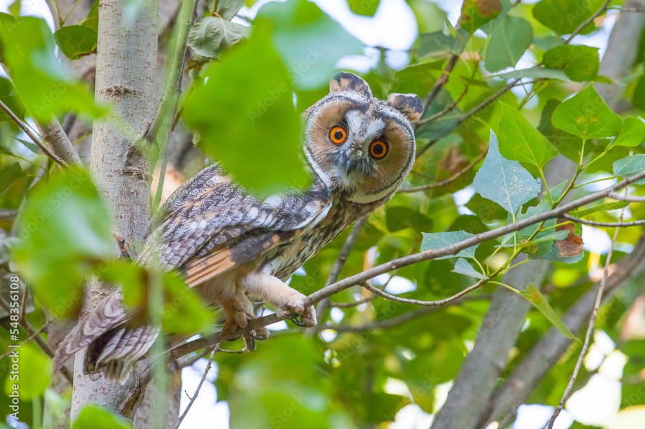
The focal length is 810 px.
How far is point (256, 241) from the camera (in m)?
0.66
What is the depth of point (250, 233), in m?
0.67
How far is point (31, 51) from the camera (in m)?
0.32
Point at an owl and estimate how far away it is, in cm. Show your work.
Position in the image: (266, 227)
Edge pixels: (57, 366), (421, 103)
Apparent span = √((421 - 57)² + (366 - 103)²) = 449 px
Real span ≈ 37.7 cm
Distance from the camera = focal length × real span / apparent span = 810 × 37.7 / 449 = 68.0 cm
